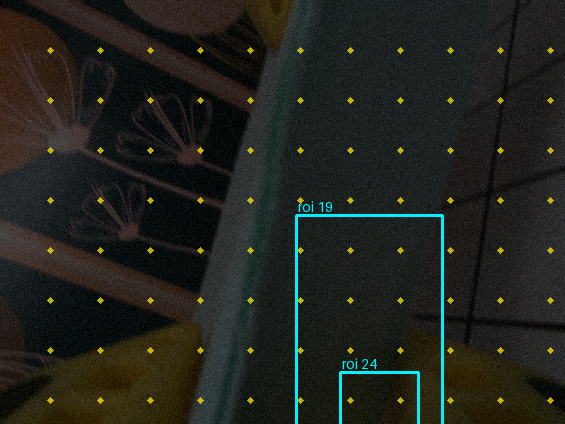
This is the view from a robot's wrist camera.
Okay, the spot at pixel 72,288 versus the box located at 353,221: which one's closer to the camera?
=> The box located at 353,221.
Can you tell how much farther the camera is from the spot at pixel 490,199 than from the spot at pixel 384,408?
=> 18.7cm.
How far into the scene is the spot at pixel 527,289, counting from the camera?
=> 20.7cm.
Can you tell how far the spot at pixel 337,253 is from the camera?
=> 7.2cm.
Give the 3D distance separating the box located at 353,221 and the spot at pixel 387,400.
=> 4.1cm.
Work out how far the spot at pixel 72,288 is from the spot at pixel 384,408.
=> 49.4cm.
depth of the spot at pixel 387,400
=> 7.6cm.
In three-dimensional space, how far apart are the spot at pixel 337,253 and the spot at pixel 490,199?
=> 24.3cm.
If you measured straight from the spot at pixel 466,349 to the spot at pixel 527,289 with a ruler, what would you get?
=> 17.1cm.
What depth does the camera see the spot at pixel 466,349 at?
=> 7.5cm.
